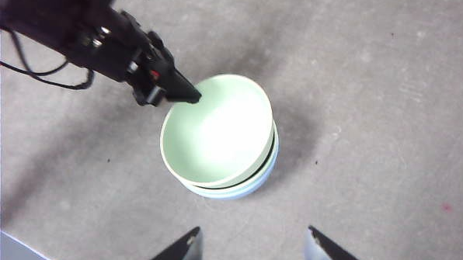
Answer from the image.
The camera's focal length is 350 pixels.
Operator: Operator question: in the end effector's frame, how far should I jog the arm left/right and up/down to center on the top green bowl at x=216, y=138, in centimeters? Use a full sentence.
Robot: The alignment correction needed for the top green bowl at x=216, y=138 in the end effector's frame is 4.7 cm left and 5.1 cm down.
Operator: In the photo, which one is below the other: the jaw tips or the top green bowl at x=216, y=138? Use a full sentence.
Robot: In the photo, the jaw tips are below the top green bowl at x=216, y=138.
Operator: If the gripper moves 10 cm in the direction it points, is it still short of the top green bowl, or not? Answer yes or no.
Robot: Yes
